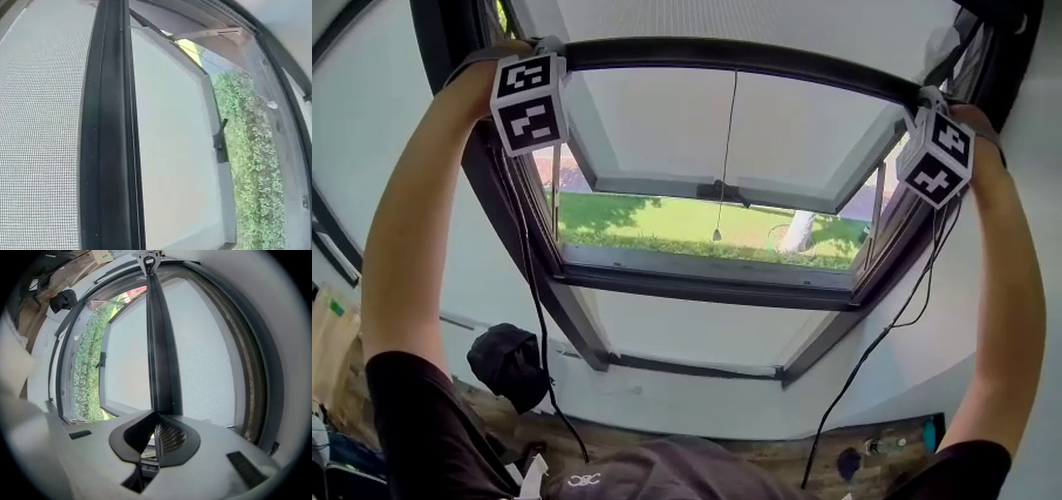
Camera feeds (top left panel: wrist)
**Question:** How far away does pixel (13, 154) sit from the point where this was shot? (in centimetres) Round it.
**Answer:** 17 cm.

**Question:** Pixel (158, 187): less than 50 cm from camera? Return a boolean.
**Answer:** True

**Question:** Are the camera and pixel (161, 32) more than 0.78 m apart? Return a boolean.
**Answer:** False

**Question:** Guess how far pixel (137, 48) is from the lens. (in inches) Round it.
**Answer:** 20 in.

